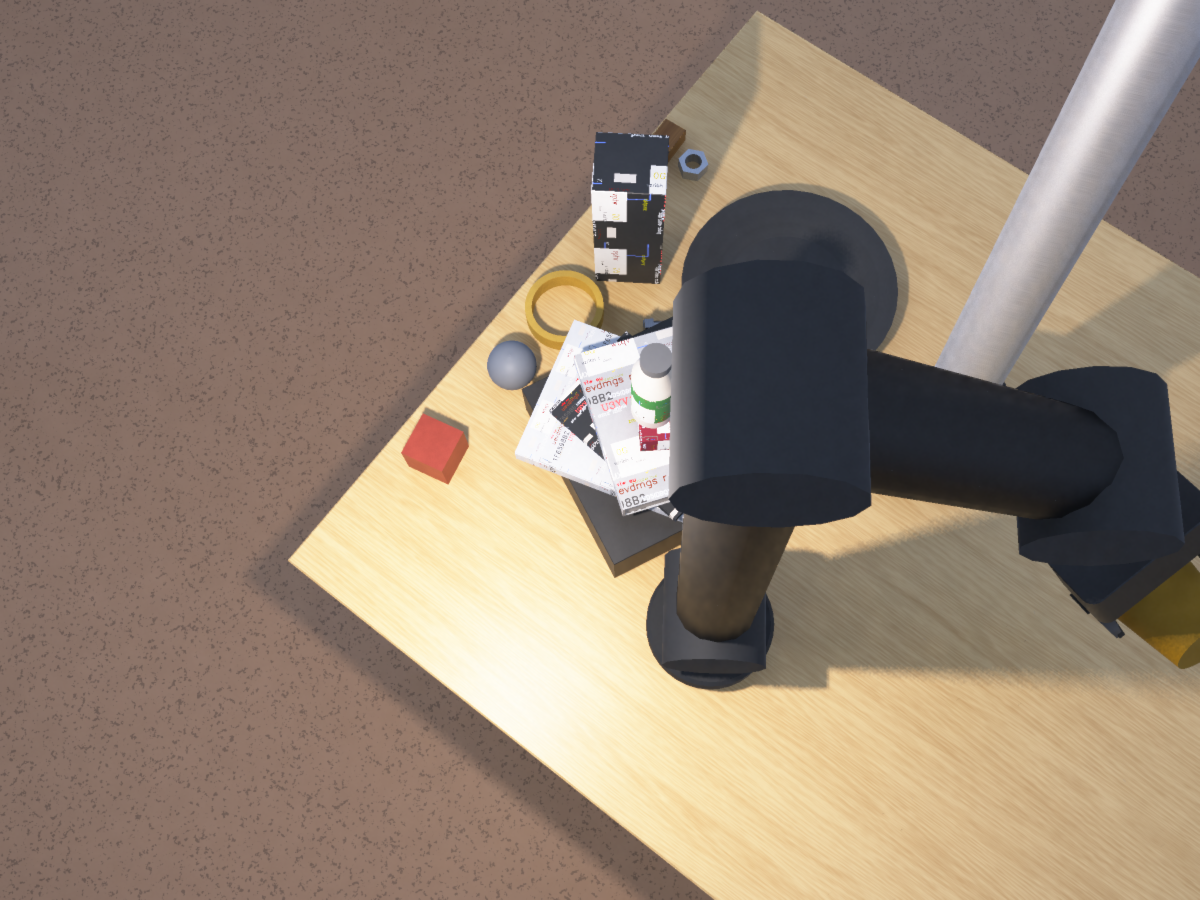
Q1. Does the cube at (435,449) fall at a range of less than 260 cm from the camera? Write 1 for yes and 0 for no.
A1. 1

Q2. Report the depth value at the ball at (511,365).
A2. 134 cm

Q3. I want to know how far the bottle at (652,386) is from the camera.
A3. 110 cm

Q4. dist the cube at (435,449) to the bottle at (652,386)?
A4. 31 cm

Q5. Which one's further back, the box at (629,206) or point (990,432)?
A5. the box at (629,206)

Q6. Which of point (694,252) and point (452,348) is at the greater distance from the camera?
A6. point (452,348)

